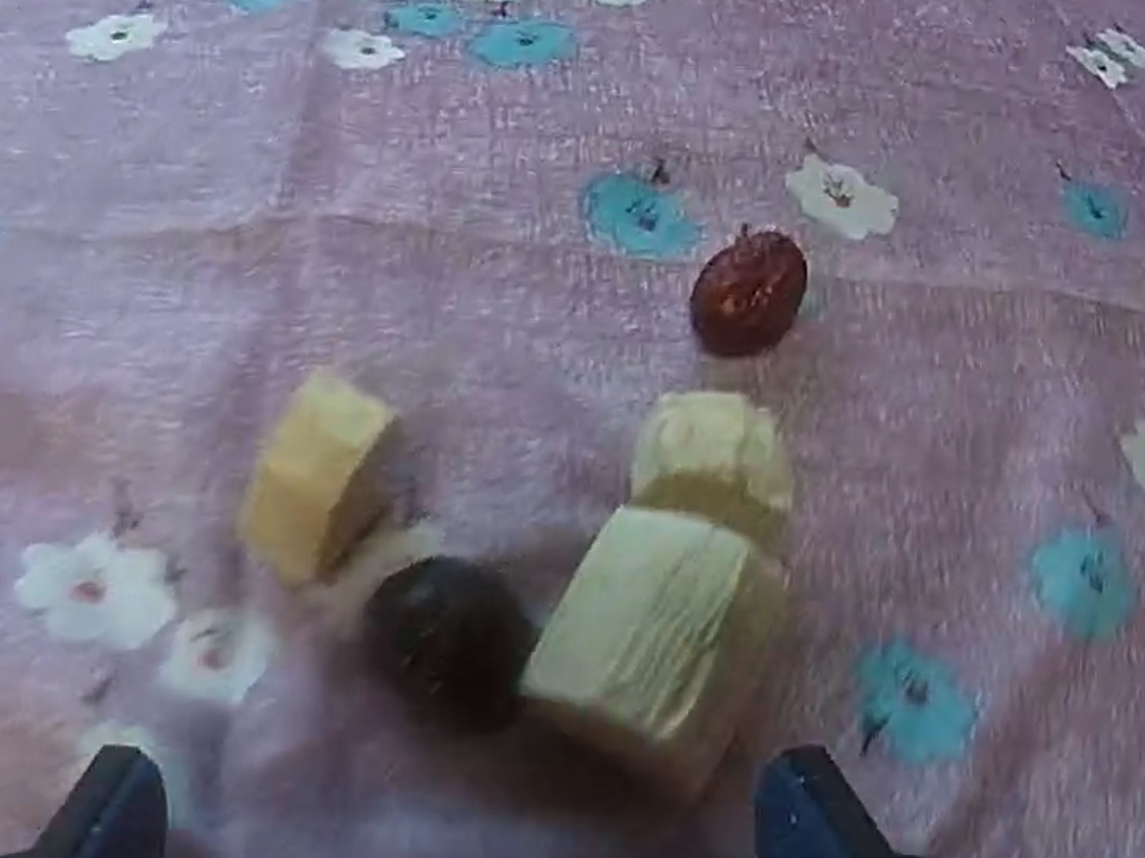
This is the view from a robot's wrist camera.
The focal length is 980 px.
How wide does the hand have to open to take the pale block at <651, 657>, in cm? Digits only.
2.9
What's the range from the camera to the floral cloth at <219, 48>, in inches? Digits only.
8.6
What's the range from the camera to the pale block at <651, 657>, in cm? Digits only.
12.0
